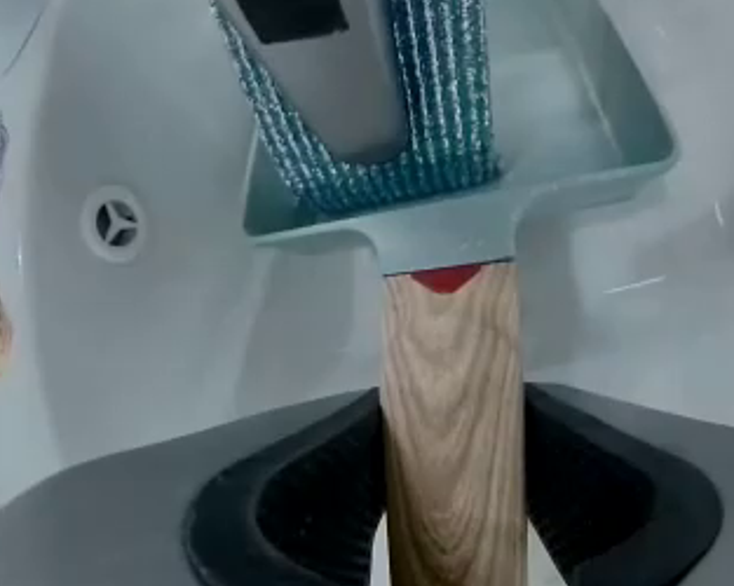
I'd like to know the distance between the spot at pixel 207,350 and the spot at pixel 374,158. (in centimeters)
Straight line: 10.2 cm.
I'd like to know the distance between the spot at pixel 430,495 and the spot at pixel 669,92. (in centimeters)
Straight line: 19.9 cm.
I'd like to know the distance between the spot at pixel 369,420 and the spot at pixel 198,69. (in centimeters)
Straight line: 16.6 cm.
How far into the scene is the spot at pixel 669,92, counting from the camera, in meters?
The spot at pixel 669,92 sits about 0.115 m away.
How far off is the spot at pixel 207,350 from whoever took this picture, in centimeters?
Estimated at 14.5 cm.
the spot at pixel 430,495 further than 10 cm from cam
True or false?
False
